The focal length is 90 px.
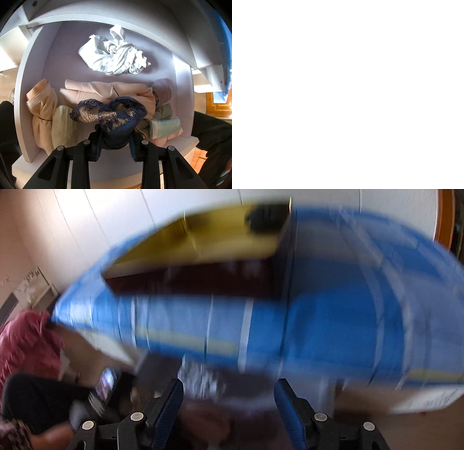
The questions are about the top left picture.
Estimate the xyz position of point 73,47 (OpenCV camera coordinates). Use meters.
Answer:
(-0.112, -0.140, 0.188)

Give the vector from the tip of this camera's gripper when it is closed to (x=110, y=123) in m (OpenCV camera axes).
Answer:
(-0.005, -0.013, -0.051)

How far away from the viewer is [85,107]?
0.289ft

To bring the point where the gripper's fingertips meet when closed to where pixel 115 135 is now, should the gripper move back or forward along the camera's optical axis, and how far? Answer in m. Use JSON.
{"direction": "back", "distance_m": 0.049}

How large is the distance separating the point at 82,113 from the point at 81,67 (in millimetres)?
153

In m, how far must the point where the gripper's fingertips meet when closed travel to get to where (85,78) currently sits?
0.134

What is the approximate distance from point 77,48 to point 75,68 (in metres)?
0.057

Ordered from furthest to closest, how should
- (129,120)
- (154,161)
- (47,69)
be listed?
(47,69) → (129,120) → (154,161)

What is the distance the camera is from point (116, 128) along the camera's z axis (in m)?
0.078

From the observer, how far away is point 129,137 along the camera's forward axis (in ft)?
0.293

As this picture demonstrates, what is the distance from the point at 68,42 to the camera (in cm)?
18.2

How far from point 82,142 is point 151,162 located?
5.9cm

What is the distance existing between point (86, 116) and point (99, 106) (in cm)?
1.8

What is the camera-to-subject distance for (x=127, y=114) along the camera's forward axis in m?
0.078

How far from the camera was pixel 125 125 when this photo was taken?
77mm

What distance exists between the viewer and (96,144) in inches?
2.83

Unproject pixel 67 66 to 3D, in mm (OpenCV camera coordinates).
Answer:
(-118, -81, 186)

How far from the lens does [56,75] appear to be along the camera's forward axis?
178 mm

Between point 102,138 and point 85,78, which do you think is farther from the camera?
point 85,78

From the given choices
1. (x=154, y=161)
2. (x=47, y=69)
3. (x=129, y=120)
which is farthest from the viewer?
(x=47, y=69)

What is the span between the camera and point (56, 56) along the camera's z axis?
0.174 meters

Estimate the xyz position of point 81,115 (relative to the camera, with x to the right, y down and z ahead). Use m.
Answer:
(-0.036, 0.016, 0.088)

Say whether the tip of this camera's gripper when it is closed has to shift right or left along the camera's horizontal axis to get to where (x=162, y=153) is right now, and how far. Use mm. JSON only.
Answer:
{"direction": "right", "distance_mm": 40}

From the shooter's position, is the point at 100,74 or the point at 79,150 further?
the point at 100,74

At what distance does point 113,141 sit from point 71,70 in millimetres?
185

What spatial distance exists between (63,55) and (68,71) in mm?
48

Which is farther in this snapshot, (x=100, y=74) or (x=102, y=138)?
(x=100, y=74)
